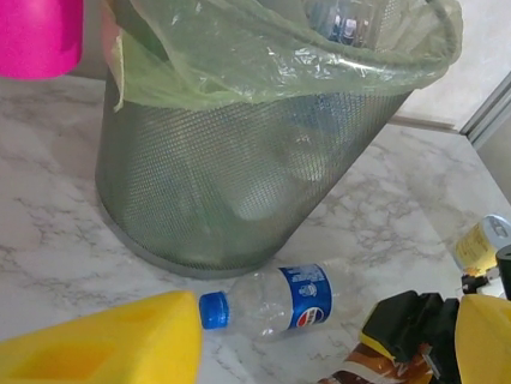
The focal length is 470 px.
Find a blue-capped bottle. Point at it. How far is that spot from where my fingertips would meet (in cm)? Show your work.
Where the fingertips would meet: at (329, 317), depth ~ 9.5 cm
Blue-capped bottle: at (271, 301), depth ~ 41.0 cm
Forward = object depth - fingertip depth = 41.0 - 9.5 = 31.5 cm
Right of the fingertips ~ -4.7 cm
Down from the fingertips ~ 8.5 cm
Straight-line distance = sqrt(forward**2 + right**2 + down**2) = sqrt(31.5**2 + (-4.7)**2 + 8.5**2) = 33.0 cm
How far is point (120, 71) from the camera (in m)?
0.298
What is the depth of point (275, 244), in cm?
45.5
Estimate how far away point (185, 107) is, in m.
0.295
